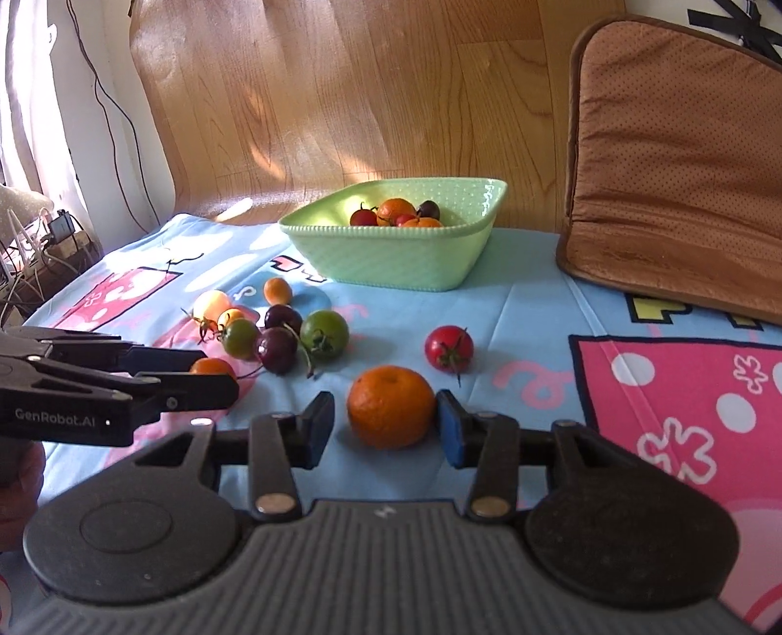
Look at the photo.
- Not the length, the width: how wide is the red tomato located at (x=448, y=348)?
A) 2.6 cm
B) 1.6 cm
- A
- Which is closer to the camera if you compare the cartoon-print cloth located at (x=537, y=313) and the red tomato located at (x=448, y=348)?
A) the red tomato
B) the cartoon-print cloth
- A
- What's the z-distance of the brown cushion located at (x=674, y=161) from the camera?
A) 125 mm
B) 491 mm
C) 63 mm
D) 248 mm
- D
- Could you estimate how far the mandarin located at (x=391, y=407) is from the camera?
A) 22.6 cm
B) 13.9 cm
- B
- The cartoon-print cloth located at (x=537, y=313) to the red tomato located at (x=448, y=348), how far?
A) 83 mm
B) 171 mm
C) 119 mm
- A
